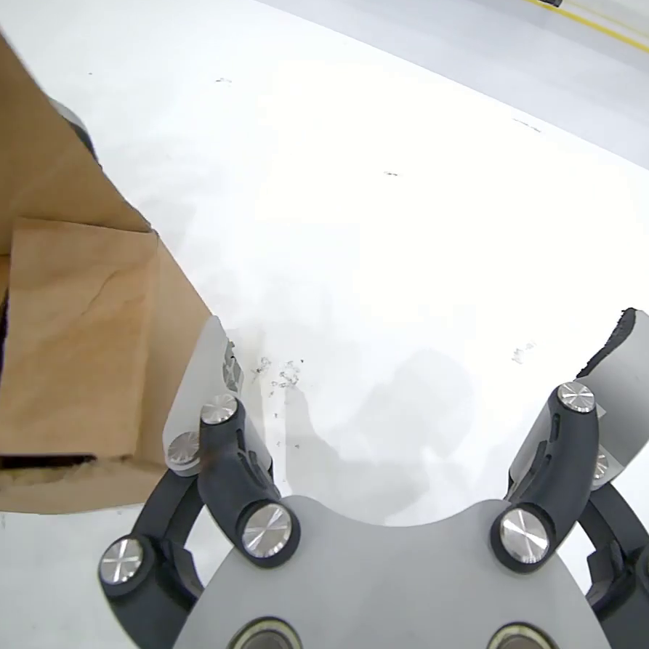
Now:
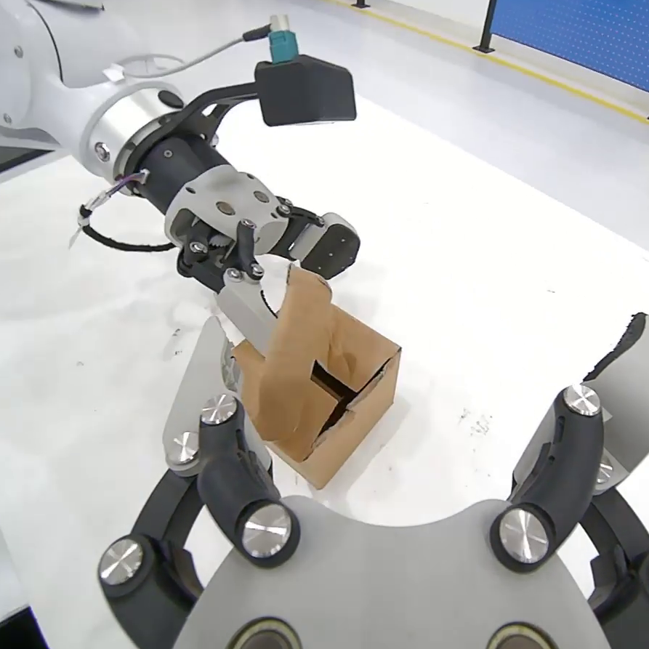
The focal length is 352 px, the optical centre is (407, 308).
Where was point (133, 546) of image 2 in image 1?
on the gripper
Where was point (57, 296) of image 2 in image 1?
out of view
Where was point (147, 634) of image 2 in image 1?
on the gripper
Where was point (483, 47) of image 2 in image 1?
out of view
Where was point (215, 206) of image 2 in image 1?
out of view
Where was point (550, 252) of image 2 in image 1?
[389, 125]
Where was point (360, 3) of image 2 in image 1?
out of view
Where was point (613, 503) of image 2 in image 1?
on the gripper
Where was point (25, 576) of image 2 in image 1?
out of view
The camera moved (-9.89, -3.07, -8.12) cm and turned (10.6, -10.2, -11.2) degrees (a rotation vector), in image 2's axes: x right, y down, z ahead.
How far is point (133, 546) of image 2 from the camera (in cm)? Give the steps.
Match in image 1: it moves with the camera, so can't triangulate
Estimated depth ≈ 7.2 cm
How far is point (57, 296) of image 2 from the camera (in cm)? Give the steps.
Match in image 1: out of view, so can't triangulate
Estimated depth ≈ 31.2 cm
